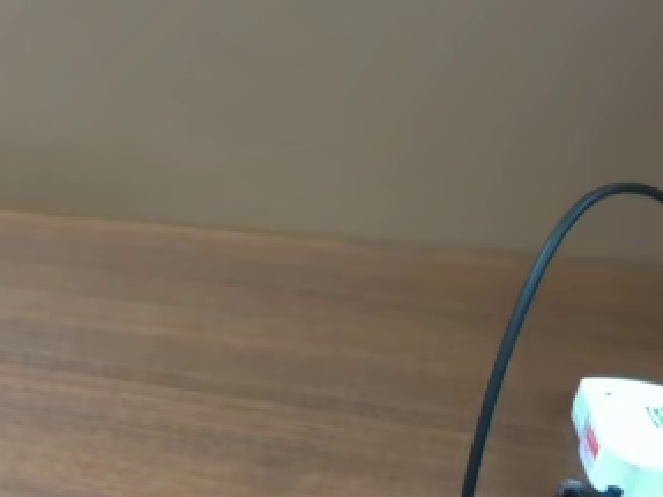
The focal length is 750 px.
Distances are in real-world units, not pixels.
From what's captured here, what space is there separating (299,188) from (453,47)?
6.24 inches

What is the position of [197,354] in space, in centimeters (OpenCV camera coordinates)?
(-8.4, 6.6, 46.0)

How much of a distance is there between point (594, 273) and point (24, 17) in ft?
1.602

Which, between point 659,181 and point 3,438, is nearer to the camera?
point 3,438

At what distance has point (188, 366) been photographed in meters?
0.446

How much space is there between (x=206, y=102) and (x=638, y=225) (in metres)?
0.348

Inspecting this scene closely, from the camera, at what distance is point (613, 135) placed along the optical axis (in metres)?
0.596

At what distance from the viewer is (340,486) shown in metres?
0.369

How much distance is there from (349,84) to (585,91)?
167mm

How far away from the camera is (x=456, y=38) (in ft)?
1.861

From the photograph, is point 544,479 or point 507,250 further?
point 507,250

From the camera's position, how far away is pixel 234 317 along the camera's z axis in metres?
0.503

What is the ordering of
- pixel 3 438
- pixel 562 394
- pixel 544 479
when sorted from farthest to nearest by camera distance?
pixel 562 394, pixel 544 479, pixel 3 438

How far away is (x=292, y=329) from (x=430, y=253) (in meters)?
0.169

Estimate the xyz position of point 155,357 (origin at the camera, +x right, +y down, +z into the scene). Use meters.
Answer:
(-0.109, 0.067, 0.453)

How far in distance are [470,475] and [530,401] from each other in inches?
3.67

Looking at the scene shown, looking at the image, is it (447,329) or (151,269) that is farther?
(151,269)

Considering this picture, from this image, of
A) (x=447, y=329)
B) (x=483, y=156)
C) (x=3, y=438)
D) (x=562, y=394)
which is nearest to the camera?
(x=3, y=438)

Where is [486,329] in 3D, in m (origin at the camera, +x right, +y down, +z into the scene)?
(0.099, 0.053, 0.522)

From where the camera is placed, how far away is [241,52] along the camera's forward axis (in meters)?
0.575

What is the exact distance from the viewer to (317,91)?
0.587 meters

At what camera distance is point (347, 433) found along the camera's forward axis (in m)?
0.407

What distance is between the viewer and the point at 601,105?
1.926ft
